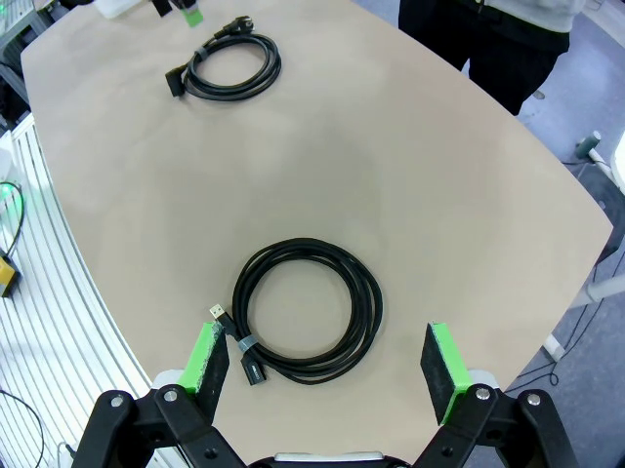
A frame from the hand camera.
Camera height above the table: 38.0 cm
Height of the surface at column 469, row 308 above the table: 0.0 cm
